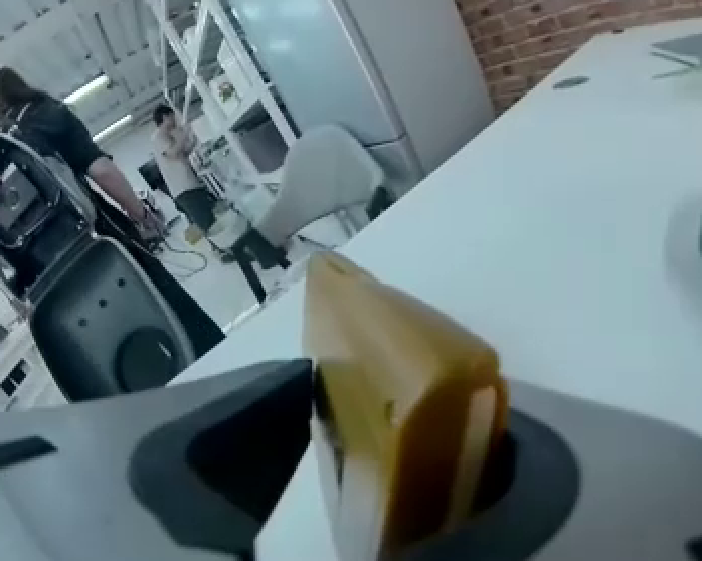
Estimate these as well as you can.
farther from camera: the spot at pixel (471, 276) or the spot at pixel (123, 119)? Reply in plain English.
The spot at pixel (123, 119), it's more distant.
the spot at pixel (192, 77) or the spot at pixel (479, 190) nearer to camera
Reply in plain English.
The spot at pixel (479, 190) is nearer.
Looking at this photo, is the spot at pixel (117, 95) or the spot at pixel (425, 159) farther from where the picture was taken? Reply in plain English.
The spot at pixel (117, 95) sits farther back.
